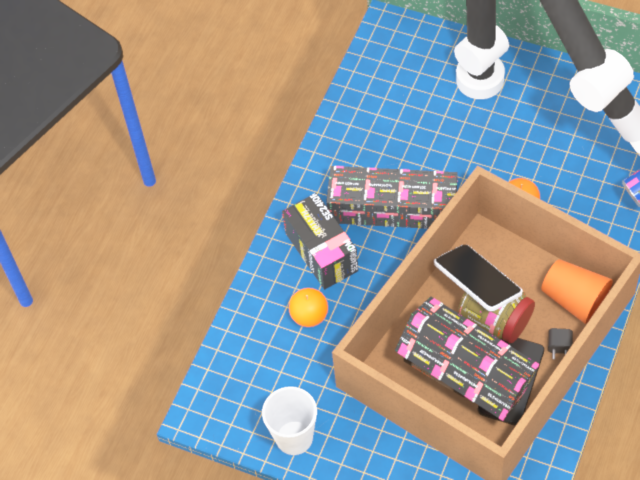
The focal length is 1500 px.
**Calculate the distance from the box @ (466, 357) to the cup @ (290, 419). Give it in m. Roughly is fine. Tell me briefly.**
0.3 metres or so.

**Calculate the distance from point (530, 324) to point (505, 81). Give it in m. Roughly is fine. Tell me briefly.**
0.5 metres or so.

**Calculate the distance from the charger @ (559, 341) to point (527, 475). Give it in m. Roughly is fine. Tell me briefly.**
0.2 metres or so.

